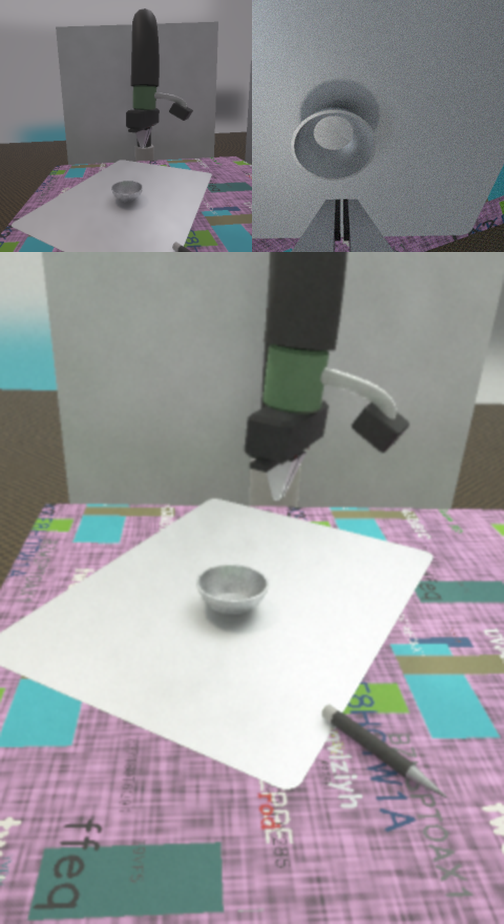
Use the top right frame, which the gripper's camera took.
Would you say the spot at pixel column 268, row 2 lies more than 28 centimeters from where the camera is? Reply YES or NO. NO
How far is the spot at pixel column 268, row 2 away from the spot at pixel column 377, row 144? 17.8 centimeters
Check if the bowl at pixel column 333, row 144 is closer to camera than the spot at pixel column 466, row 201. Reply YES or NO. YES
The spot at pixel column 417, row 9 and the spot at pixel column 252, row 245: which one is nearer to the camera? the spot at pixel column 417, row 9
